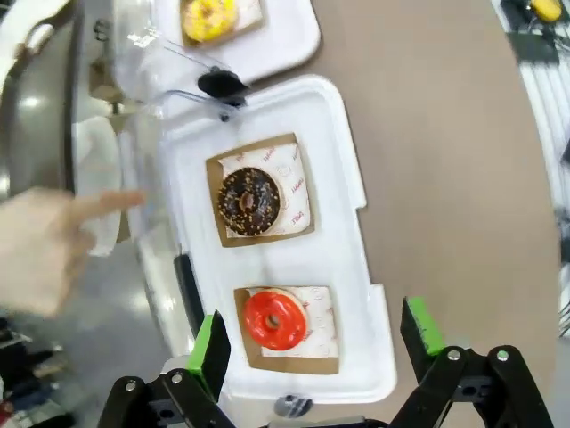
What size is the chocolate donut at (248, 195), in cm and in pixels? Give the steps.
Real size ≈ 9.1 cm
Edges: (249, 168), (249, 235)
Apparent size = 235 - 168 = 67 px
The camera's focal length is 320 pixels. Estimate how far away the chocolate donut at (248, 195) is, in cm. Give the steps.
Depth = focal length * real size / apparent size = 320 * 9.1 / 67 = 43.5 cm
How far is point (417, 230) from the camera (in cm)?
38.1
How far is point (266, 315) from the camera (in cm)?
43.5
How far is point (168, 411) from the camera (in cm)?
9.4
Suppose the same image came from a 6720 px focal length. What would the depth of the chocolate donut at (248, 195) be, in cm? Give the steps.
Depth = focal length * real size / apparent size = 6720 * 9.1 / 67 = 912.7 cm
